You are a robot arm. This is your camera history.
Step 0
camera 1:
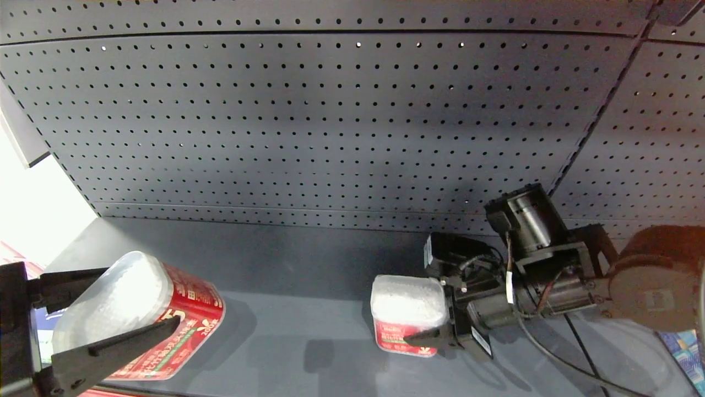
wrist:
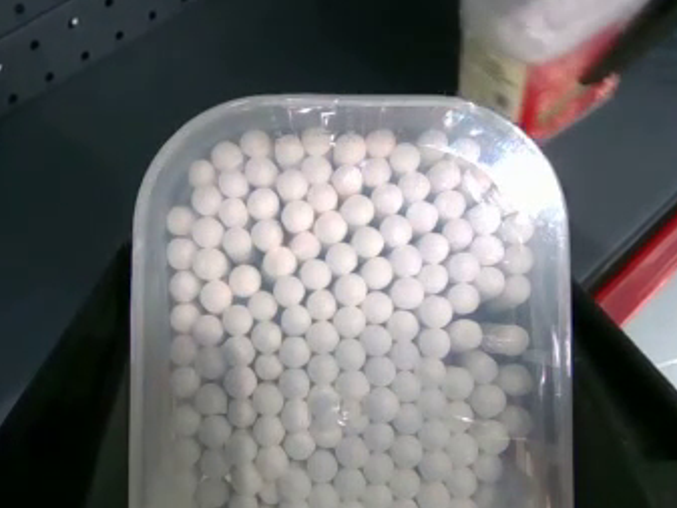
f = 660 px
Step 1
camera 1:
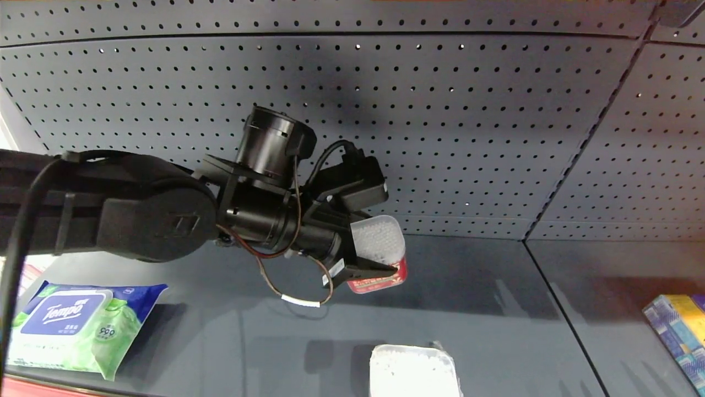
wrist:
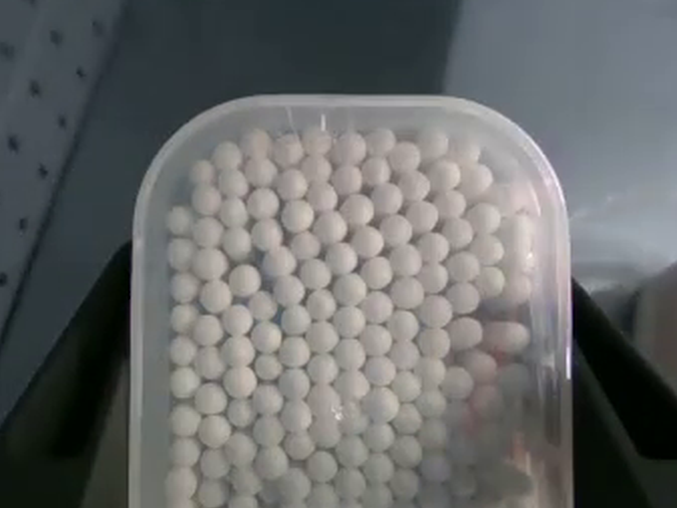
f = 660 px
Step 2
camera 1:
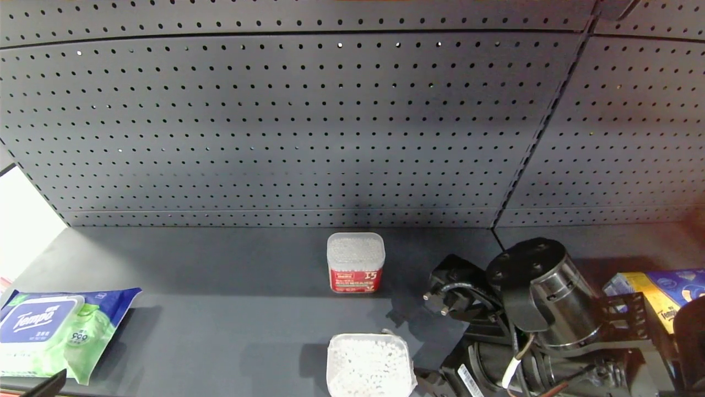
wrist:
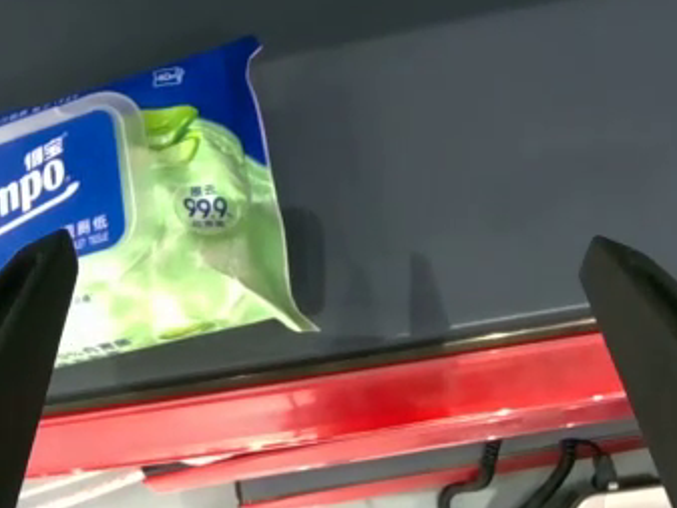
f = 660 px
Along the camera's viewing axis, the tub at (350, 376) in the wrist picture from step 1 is 101 mm out.
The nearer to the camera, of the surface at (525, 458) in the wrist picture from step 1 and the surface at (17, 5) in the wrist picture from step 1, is the surface at (525, 458) in the wrist picture from step 1.
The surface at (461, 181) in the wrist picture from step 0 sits 111 mm from the camera.
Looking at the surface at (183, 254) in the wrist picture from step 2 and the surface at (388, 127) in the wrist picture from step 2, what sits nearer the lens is the surface at (183, 254) in the wrist picture from step 2.
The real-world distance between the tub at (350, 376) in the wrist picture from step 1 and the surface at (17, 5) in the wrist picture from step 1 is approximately 214 mm.
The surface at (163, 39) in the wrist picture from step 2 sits 303 mm from the camera.
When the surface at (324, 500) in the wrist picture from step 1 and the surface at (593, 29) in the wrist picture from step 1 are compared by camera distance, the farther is the surface at (593, 29) in the wrist picture from step 1.
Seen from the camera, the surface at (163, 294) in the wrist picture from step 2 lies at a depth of 225 mm.
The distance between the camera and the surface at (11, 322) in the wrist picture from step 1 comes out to 259 mm.
